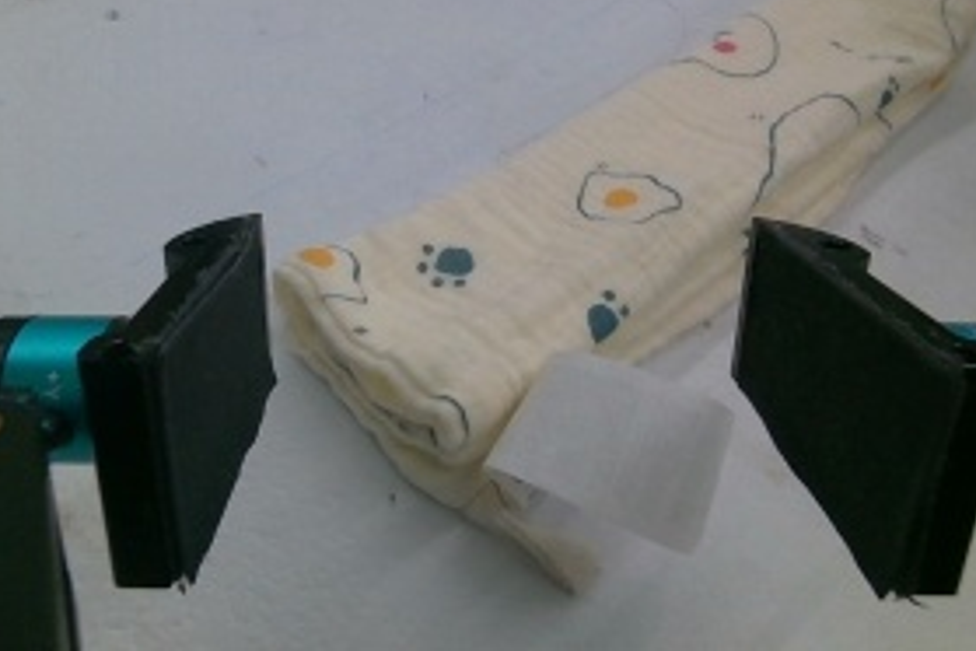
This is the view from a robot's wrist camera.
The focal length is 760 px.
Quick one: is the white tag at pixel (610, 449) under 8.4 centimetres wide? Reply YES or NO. YES
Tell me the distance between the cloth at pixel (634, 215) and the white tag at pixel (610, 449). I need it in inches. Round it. 3
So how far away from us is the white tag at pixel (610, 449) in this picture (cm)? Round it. 15
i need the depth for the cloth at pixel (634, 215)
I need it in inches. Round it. 8
